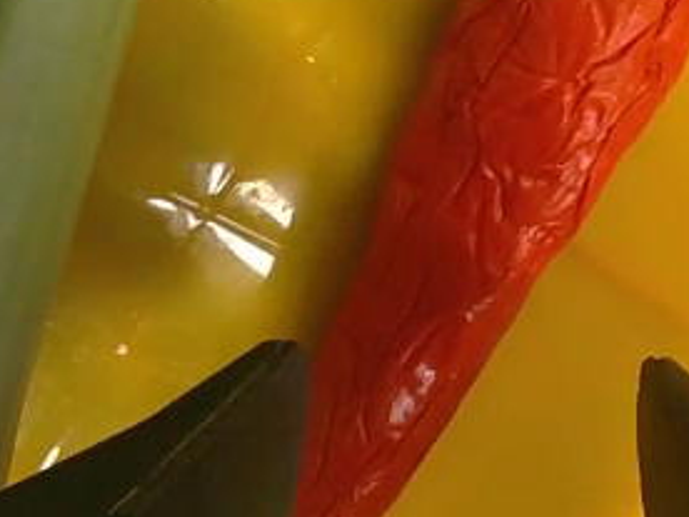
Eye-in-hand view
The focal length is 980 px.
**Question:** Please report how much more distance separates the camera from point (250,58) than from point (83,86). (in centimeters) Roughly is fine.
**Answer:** 3

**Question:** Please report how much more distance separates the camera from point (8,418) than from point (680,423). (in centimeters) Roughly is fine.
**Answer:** 3

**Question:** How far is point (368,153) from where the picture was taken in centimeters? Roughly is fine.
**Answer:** 17

